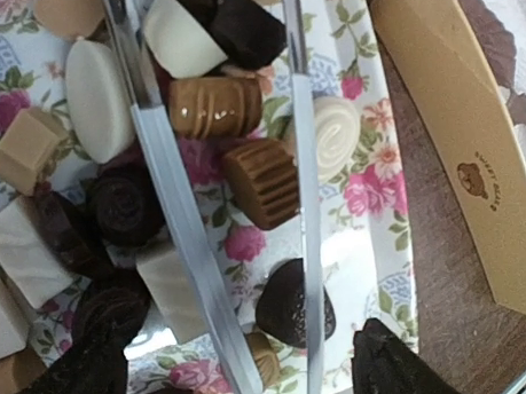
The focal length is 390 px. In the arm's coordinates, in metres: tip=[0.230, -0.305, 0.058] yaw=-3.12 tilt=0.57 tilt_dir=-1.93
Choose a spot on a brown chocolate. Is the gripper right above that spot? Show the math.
Brown chocolate: pixel (209, 107)
Spot straight below the gripper: (225, 316)
Error right in the picture: about -0.006 m
Error up in the picture: about 0.066 m
Picture right, in the arm's axes = (cos(yaw), sin(yaw)) = (cos(-3.12), sin(-3.12)) = (-1.000, -0.022)
Picture up, in the arm's axes = (-sin(yaw), cos(yaw)) = (0.022, -1.000)
Move = error right * picture right + error up * picture up = -0.006 * (-1.000, -0.022) + 0.066 * (0.022, -1.000) = (0.007, -0.066) m
Target = tip + move = (0.230, -0.305) + (0.007, -0.066) = (0.237, -0.371) m
Distance to move = sqrt(0.007^2 + (-0.066)^2) = 0.066 m
Lined up (within 0.02 m)? 0.066 >= 0.02, so no
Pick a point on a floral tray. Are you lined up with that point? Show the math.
Floral tray: pixel (10, 72)
Spot straight below the gripper: (225, 316)
Error right in the picture: about -0.077 m
Error up in the picture: about 0.080 m
Picture right, in the arm's axes = (cos(yaw), sin(yaw)) = (cos(-3.12), sin(-3.12)) = (-1.000, -0.022)
Picture up, in the arm's axes = (-sin(yaw), cos(yaw)) = (0.022, -1.000)
Move = error right * picture right + error up * picture up = -0.077 * (-1.000, -0.022) + 0.080 * (0.022, -1.000) = (0.079, -0.078) m
Target = tip + move = (0.230, -0.305) + (0.079, -0.078) = (0.309, -0.383) m
Distance to move = sqrt(0.079^2 + (-0.078)^2) = 0.111 m
Lined up (within 0.02 m)? 0.111 >= 0.02, so no
